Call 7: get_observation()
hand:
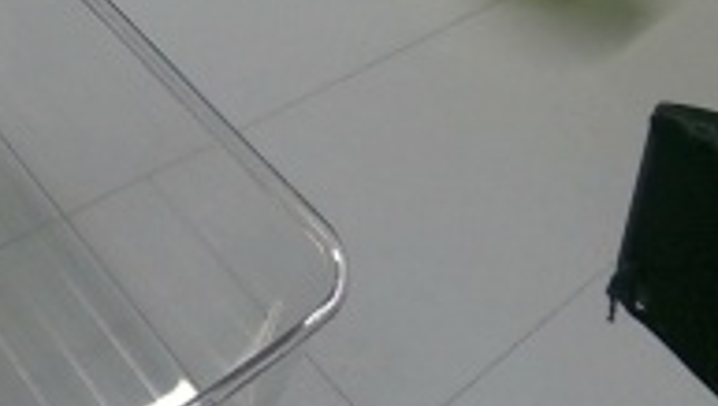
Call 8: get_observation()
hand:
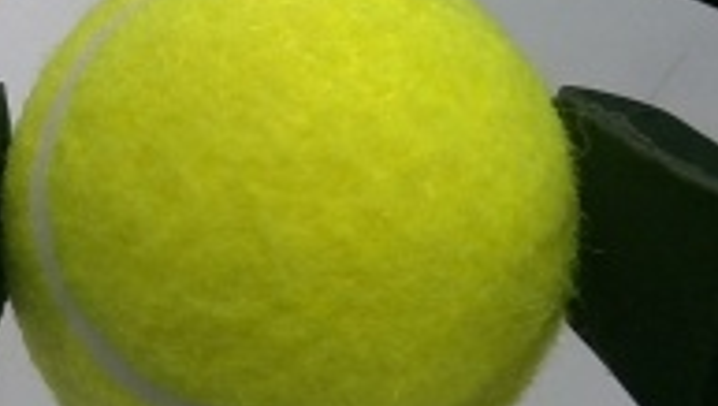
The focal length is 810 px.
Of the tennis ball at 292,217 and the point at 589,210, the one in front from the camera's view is the tennis ball at 292,217.
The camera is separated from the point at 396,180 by 0.084 meters.
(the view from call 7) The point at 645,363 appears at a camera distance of 0.216 meters.
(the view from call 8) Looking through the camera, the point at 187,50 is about 0.085 meters away.
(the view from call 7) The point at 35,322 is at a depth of 0.172 meters.
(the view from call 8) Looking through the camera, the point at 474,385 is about 0.091 meters away.
